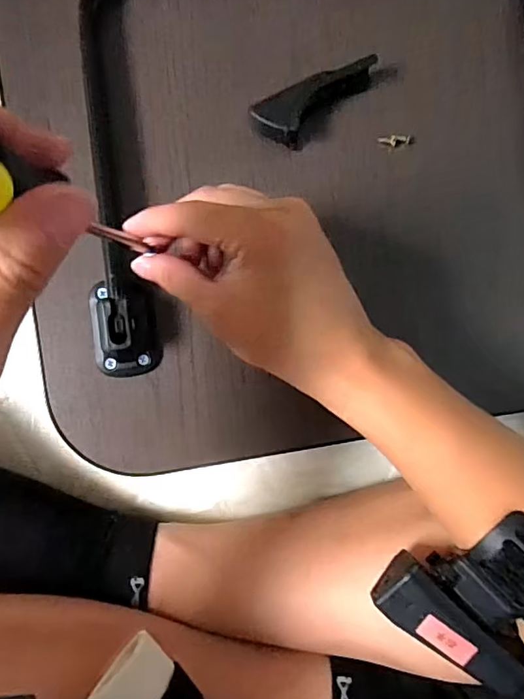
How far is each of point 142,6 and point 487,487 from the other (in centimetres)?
34.6

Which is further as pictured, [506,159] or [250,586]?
[506,159]

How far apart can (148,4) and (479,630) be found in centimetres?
39.9

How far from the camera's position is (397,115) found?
0.355 meters

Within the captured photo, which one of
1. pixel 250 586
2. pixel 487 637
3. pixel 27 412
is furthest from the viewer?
pixel 27 412

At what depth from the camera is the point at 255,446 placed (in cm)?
33.3

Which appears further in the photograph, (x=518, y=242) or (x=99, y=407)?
(x=518, y=242)

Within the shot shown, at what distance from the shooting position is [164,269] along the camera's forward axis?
263 millimetres

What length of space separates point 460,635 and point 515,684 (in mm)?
30

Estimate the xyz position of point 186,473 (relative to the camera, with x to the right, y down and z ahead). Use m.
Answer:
(-0.052, 0.086, 0.359)

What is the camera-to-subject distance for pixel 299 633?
0.293 metres

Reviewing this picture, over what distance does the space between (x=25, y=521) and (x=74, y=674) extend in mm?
108

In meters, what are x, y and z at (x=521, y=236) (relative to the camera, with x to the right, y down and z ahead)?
(0.180, -0.078, 0.364)

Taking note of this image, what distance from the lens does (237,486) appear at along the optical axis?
35.2 centimetres

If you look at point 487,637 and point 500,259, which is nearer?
point 487,637

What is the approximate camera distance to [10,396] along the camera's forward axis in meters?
0.335

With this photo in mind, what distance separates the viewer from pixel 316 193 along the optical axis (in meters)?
0.349

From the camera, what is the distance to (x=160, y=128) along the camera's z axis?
33.7 centimetres

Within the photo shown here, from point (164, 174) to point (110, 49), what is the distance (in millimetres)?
86

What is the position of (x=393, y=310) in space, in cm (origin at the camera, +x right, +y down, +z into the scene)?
(9.2, -2.7, 36.8)

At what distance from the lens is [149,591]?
0.988 ft

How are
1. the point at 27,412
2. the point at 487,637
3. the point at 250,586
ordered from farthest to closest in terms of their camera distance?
the point at 27,412, the point at 250,586, the point at 487,637

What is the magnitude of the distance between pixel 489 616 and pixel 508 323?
0.207 metres
